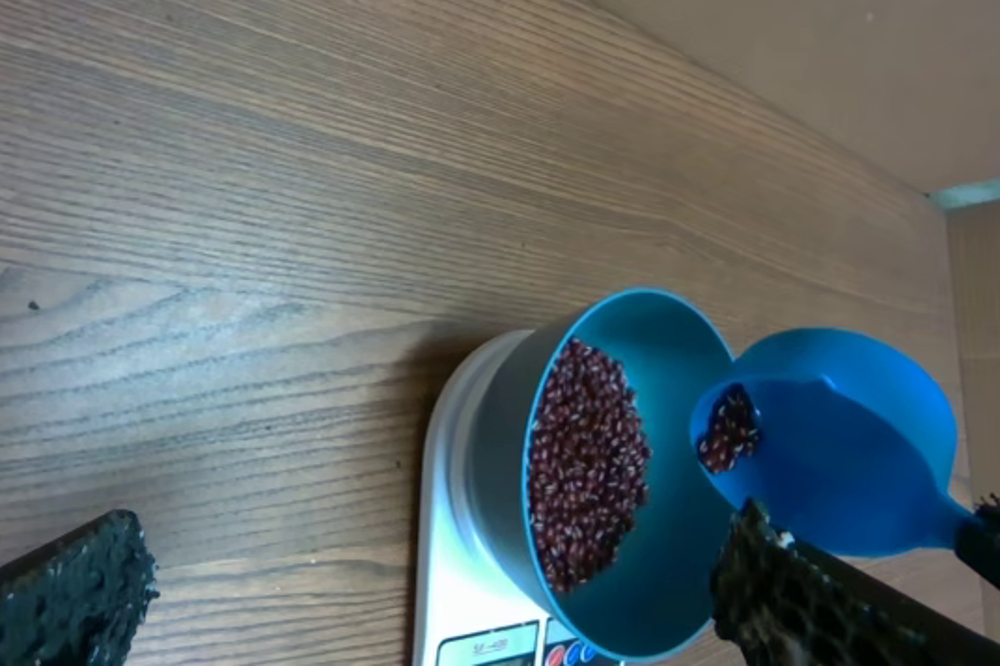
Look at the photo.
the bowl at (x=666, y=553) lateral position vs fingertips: Right by 12.2 centimetres
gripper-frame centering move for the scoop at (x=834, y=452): Right by 14.4 centimetres, down by 6.5 centimetres
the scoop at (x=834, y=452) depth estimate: 22.2 centimetres
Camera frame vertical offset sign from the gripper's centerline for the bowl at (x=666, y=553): Down
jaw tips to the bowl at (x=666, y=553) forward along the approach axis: 17.4 centimetres
